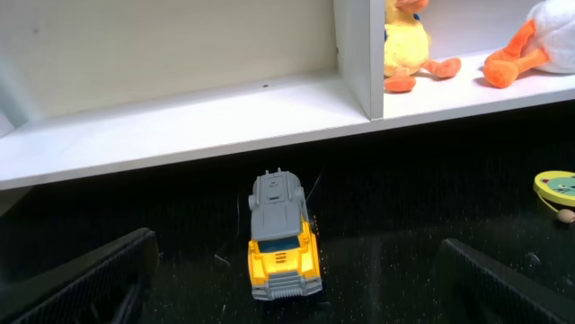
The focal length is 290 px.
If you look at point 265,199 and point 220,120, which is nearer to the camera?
point 265,199

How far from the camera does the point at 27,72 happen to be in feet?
1.467

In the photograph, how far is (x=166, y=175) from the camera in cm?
45.7

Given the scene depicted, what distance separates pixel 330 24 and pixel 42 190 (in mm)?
539

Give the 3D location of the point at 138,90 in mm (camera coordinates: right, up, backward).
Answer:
(-228, 116, -465)

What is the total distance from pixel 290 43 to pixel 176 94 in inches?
7.82

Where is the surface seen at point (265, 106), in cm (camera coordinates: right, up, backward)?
(-2.0, 7.0, -36.5)

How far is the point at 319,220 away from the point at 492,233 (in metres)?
0.161

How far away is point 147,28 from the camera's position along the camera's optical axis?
41.5 cm

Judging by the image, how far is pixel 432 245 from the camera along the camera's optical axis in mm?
266

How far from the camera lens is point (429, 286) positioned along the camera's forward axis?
234 mm

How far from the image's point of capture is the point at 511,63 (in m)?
0.291

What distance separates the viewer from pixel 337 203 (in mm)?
335

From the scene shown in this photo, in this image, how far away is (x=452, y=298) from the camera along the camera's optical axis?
0.286 feet

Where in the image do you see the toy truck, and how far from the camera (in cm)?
(283, 242), 22.6 cm

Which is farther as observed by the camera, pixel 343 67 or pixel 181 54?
pixel 181 54

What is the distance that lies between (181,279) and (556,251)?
13.04 inches

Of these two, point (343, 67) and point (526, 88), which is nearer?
point (526, 88)
